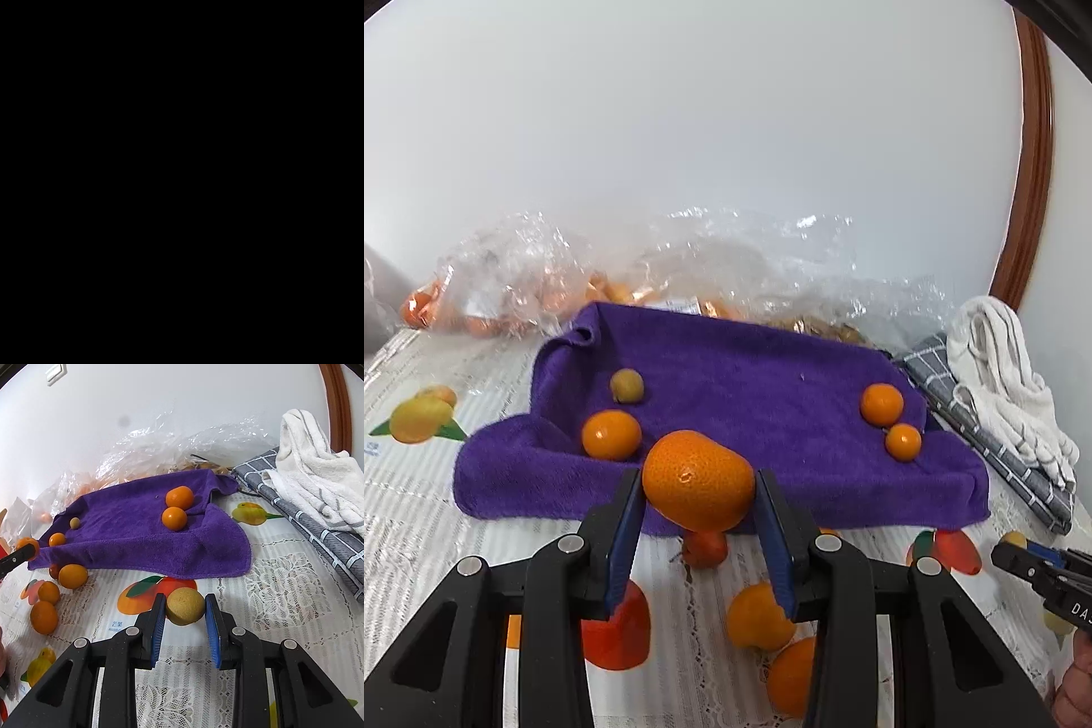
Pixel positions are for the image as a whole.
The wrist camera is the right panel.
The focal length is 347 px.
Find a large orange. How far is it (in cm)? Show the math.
Pixel: (698, 480)
Opposite edges: (647, 456), (748, 511)
Apparent span = √((748 - 647)² + (511 - 456)²) = 115 px
True span ≈ 3.7 cm
Distance = focal length × true span / apparent span = 347 × 3.7 / 115 = 11.2 cm
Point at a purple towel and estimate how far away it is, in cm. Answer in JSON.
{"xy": [760, 393], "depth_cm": 30.5}
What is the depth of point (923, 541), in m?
0.193
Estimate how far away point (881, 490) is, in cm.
18.8
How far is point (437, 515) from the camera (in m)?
0.144
